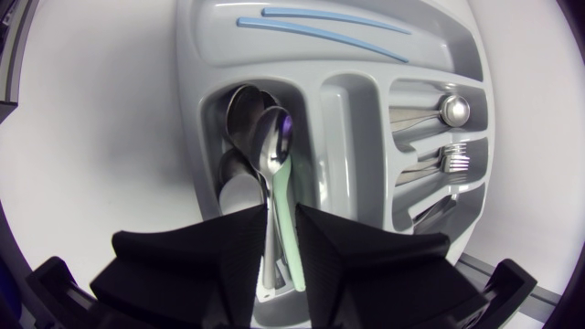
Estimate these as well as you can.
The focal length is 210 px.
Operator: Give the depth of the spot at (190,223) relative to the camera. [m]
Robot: ~0.137 metres
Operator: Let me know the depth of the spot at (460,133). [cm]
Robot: ~18.1 centimetres
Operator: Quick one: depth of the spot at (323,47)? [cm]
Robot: ~15.2 centimetres
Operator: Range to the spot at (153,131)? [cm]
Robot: ~12.2 centimetres
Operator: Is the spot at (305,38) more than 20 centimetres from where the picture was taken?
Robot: No
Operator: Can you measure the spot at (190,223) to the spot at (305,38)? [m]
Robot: ~0.167 metres
